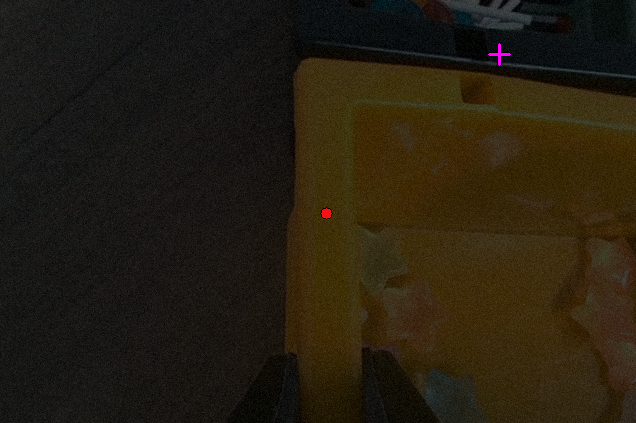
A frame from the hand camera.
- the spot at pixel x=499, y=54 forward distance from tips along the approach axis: 3.7 cm
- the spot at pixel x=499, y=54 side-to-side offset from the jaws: Right by 3.4 cm
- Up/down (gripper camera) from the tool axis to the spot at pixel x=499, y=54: Up
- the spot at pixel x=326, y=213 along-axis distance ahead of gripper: 0.9 cm
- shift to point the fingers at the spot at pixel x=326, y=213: Left by 0.1 cm; up by 3.0 cm
